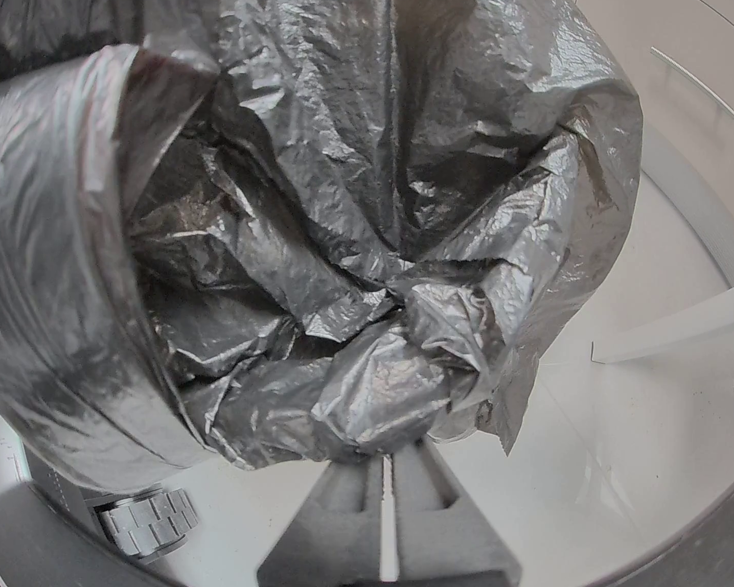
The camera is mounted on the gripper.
Depth of the surface at 559,459 from the viewer? I need it in meters.
Close to 0.234 metres.
what depth is the surface at 510,473 at
I need it in meters.
It's 0.239 metres away.
Taking depth into account, what's the distance between the surface at 565,431 and the surface at 216,479? I need it in meters.
Best guess: 0.424 metres.
How far does the surface at 510,473 sit from the surface at 547,461? I need it in meters.
Approximately 0.046 metres.
